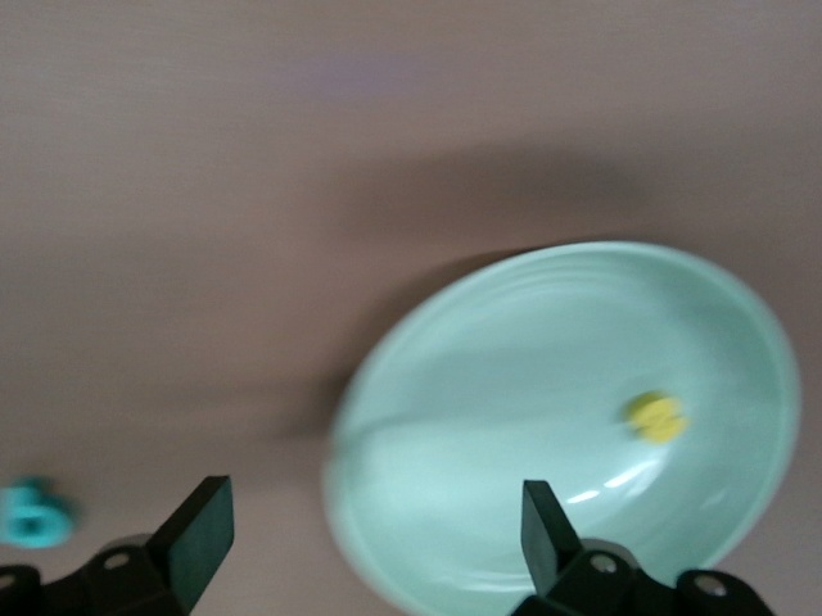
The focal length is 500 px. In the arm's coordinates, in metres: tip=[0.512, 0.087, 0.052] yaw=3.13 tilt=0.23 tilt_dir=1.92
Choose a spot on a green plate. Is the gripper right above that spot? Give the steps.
Green plate: at (514, 385)
Spot straight below the gripper: (377, 417)
Offset right in the picture: about 0.060 m
Offset up in the picture: about 0.007 m
Picture right, in the arm's axes = (cos(yaw), sin(yaw)) = (cos(3.13), sin(3.13)) = (-1.000, 0.012)
Picture up, in the arm's axes = (-sin(yaw), cos(yaw)) = (-0.012, -1.000)
Move = offset right * picture right + offset up * picture up = 0.060 * (-1.000, 0.012) + 0.007 * (-0.012, -1.000) = (-0.060, -0.006) m
New position = tip + move = (0.512, 0.087) + (-0.060, -0.006) = (0.452, 0.081) m
Length of the move = sqrt((-0.060)^2 + (-0.006)^2) = 0.060 m
Lined up (within 0.02 m)? 0.060 >= 0.02, so no
